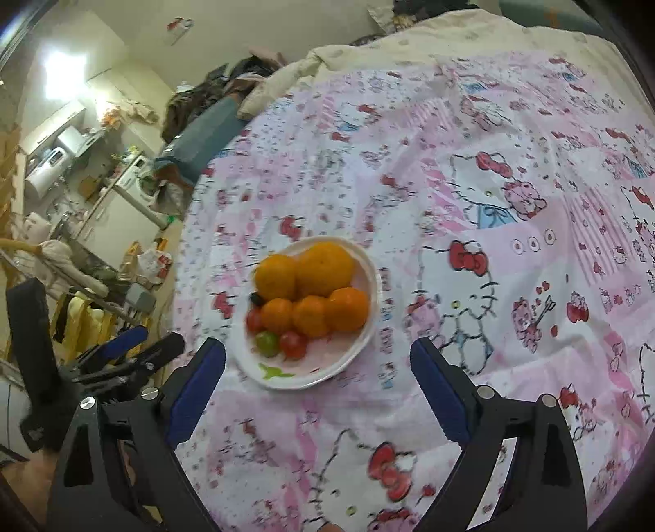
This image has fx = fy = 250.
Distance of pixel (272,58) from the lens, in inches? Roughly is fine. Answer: About 36 inches
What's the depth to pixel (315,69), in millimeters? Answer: About 715 millimeters
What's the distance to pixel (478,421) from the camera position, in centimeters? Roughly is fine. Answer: About 5 centimeters
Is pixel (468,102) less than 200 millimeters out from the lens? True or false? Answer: False
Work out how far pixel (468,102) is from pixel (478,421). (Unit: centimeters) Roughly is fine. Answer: About 45 centimeters
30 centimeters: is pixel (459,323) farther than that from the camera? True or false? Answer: False
